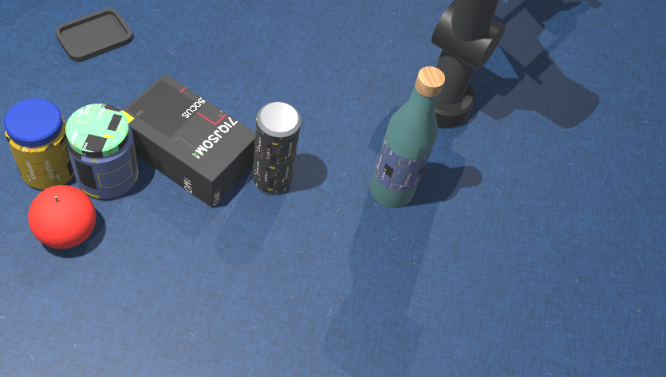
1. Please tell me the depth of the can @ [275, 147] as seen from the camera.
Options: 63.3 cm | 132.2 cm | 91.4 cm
91.4 cm
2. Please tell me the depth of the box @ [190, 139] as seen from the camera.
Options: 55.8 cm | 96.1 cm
96.1 cm
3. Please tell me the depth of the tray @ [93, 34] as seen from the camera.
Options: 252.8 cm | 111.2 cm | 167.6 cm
111.2 cm
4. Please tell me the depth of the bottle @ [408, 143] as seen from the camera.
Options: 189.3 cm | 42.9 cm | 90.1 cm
90.1 cm
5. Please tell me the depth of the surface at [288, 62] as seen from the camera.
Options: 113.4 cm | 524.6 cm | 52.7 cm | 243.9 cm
113.4 cm
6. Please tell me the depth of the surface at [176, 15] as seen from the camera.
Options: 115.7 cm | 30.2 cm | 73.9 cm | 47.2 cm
115.7 cm
